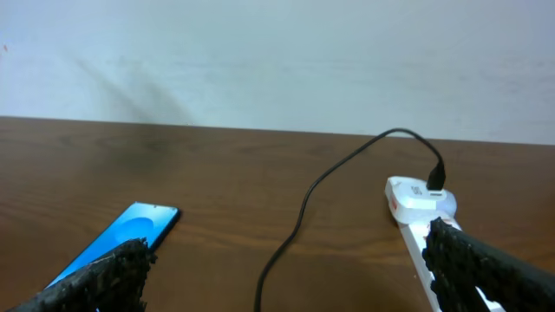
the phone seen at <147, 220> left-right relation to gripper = Left
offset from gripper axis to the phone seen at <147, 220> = 16.4 centimetres to the left, 15.4 centimetres down
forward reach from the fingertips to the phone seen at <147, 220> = 21.8 centimetres
